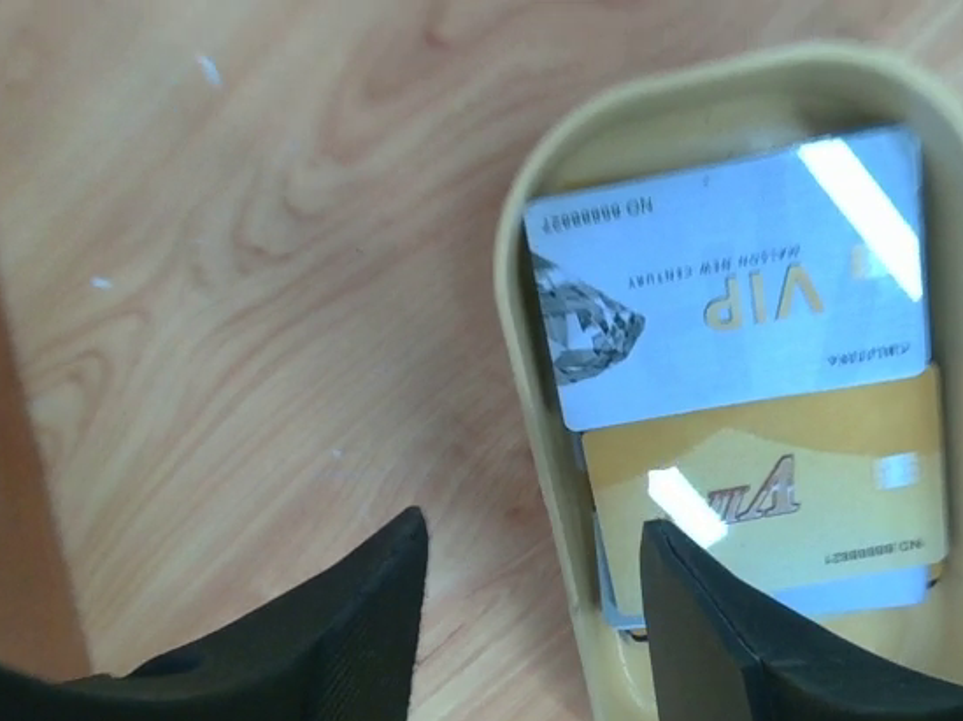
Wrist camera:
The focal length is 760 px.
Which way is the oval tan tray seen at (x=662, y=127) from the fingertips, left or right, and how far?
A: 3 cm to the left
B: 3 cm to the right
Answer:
B
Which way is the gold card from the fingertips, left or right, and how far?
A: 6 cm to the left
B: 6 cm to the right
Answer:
B
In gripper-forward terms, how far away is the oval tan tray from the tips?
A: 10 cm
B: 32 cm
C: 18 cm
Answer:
A
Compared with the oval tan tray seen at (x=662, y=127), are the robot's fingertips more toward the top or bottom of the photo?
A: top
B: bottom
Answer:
B
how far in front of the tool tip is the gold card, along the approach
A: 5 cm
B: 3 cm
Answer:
B
